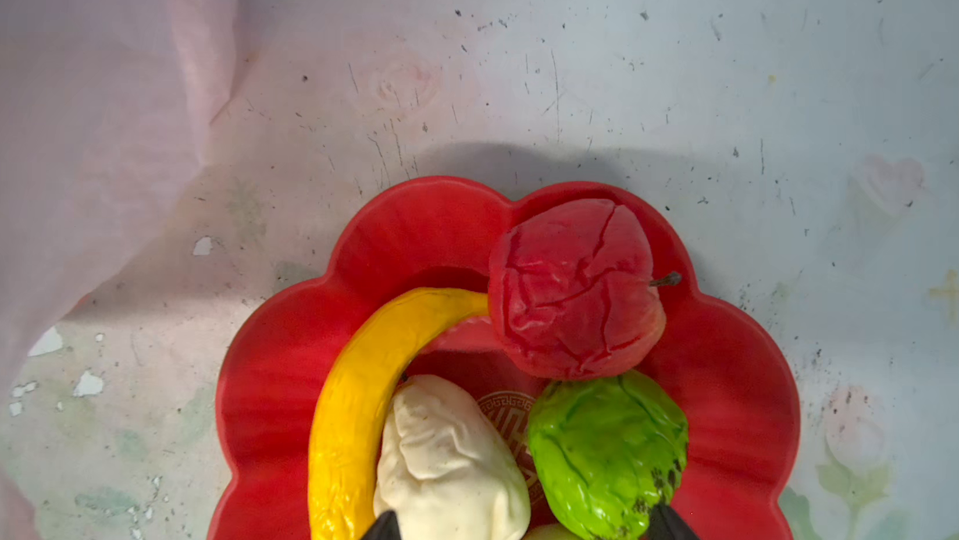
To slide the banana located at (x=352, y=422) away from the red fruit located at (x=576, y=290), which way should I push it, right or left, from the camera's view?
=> Left
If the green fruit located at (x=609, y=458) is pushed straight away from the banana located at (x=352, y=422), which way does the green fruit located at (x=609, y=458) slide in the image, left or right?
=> Right
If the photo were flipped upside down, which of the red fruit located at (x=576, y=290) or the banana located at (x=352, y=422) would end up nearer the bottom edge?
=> The red fruit
